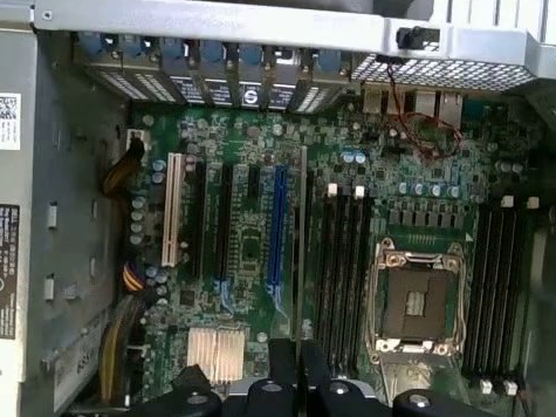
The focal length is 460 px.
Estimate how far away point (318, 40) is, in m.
0.207
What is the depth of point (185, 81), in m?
0.277
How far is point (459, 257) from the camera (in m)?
0.369
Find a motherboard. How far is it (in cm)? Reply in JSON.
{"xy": [325, 227], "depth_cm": 36.4}
